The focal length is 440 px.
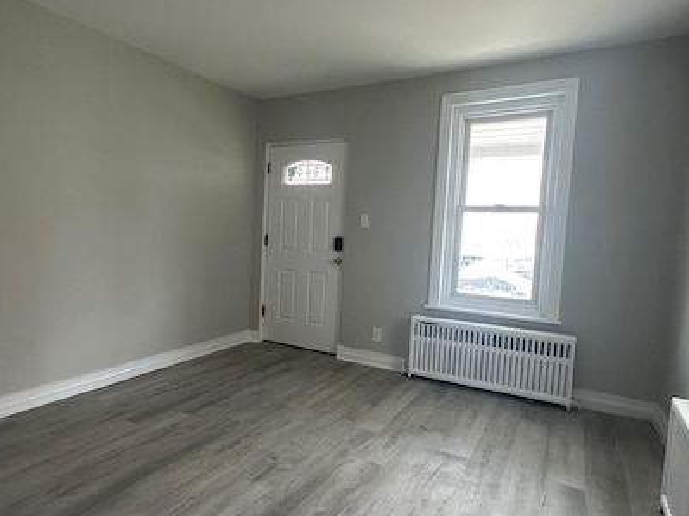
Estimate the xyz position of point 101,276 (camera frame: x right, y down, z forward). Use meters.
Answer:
(-1.82, 0.14, 3.16)

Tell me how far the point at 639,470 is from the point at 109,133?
13.0 ft

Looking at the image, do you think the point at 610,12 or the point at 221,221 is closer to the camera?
the point at 610,12

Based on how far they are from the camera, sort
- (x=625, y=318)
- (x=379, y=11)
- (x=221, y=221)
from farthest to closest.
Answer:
(x=221, y=221)
(x=625, y=318)
(x=379, y=11)

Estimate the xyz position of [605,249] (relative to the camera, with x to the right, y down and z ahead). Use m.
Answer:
(1.84, -0.06, 3.27)

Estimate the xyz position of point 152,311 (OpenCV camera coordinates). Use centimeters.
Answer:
(-163, 45, 360)

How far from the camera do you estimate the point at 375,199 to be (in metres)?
4.09

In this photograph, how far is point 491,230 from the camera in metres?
3.69

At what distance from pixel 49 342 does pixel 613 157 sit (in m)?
4.09

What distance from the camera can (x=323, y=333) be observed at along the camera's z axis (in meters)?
4.41

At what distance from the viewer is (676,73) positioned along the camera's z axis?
10.0ft

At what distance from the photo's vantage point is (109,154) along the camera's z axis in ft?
10.4

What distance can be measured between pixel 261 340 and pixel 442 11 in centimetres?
345

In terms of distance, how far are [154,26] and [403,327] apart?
3.02 m

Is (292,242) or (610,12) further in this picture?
(292,242)

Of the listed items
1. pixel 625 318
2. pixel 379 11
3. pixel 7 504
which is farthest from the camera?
pixel 625 318

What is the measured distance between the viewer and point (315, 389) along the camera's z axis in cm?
341

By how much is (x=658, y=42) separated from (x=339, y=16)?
6.95 feet

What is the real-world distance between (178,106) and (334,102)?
144 centimetres

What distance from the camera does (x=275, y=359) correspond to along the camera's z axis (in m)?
4.11

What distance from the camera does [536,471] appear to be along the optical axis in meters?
2.39

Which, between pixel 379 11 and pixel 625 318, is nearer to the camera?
pixel 379 11

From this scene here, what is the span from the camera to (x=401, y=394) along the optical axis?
3419 mm
